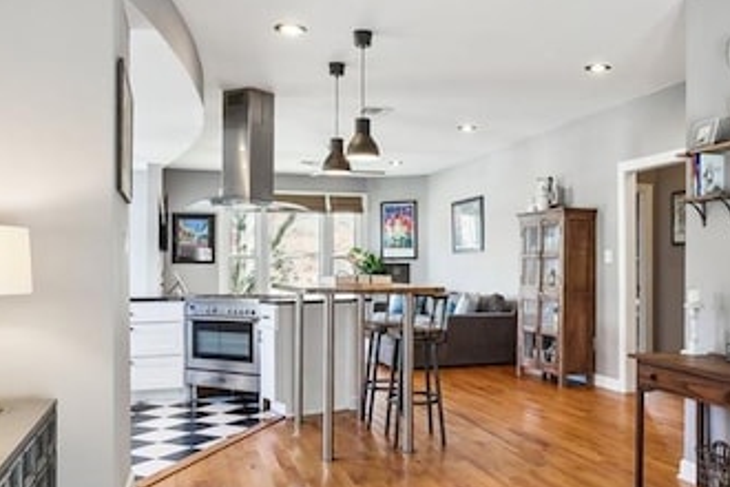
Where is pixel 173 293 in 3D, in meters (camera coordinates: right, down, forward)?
(-1.76, 0.48, 7.04)

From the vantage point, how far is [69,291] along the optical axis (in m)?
2.85

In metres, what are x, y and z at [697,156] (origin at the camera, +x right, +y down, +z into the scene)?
(1.73, -0.45, 3.56)

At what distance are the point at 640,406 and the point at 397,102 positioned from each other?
4001 mm

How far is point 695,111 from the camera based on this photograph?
3723 millimetres

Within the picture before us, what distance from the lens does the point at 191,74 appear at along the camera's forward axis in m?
4.81

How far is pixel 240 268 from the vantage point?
11.1 metres

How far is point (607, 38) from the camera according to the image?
15.1 ft

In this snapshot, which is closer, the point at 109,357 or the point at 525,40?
the point at 109,357

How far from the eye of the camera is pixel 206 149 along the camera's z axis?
9.05m

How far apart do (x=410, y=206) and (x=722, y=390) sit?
8.70 m

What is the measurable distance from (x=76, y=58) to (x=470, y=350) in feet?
19.8

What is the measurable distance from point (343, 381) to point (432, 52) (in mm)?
2549

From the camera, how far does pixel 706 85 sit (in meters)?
3.64

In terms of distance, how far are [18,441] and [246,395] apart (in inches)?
180

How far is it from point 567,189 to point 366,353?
2.98 m

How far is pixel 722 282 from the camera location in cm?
355

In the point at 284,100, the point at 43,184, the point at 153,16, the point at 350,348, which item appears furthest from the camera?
the point at 284,100

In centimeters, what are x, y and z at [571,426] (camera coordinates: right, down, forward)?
(152, 134, 507)

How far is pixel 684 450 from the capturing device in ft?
12.8

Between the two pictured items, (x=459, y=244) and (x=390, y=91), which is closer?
(x=390, y=91)

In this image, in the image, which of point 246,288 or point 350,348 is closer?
point 350,348

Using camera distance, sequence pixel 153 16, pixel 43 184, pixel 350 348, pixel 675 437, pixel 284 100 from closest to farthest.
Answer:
pixel 43 184, pixel 153 16, pixel 675 437, pixel 350 348, pixel 284 100
